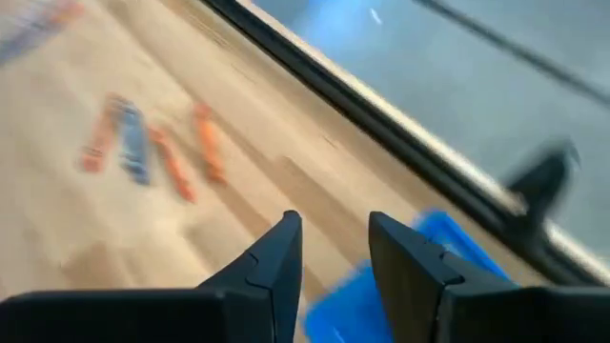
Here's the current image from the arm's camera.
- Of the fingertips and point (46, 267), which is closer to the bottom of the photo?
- Point (46, 267)
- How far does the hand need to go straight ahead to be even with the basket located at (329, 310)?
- Approx. 1.8in
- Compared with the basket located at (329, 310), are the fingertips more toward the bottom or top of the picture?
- Top
